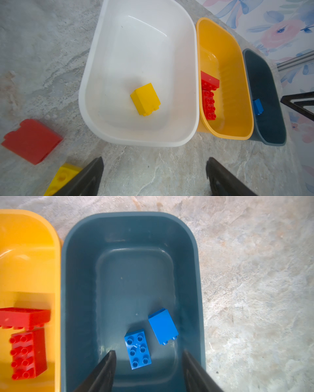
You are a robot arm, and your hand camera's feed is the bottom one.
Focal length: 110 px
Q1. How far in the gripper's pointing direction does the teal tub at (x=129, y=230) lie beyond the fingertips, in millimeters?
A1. 115 mm

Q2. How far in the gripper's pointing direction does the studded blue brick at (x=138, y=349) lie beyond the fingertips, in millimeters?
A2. 54 mm

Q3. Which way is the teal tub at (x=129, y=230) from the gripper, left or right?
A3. left

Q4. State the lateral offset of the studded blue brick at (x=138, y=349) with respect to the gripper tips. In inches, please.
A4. 0.6 in to the left

